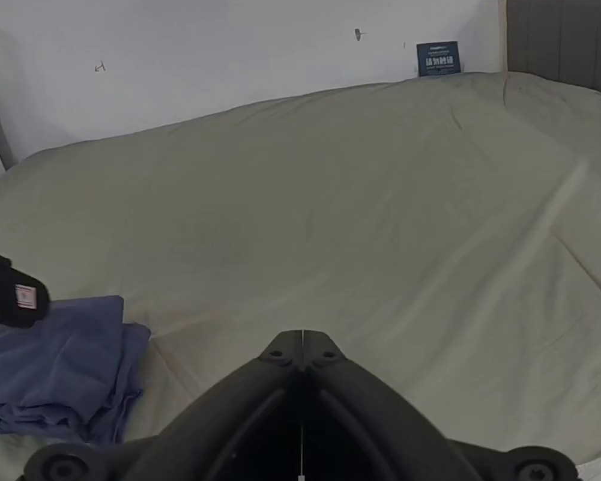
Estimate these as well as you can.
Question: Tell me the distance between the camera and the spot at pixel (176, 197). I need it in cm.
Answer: 59 centimetres

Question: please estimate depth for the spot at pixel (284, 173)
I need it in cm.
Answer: 60 centimetres

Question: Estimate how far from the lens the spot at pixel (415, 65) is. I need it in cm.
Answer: 111 centimetres

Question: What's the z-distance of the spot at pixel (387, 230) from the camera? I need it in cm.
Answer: 43 centimetres

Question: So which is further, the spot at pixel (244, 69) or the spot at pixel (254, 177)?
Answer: The spot at pixel (244, 69)

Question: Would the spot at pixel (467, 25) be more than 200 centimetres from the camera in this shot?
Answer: Nope

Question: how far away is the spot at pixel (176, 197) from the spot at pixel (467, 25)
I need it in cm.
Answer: 120 centimetres

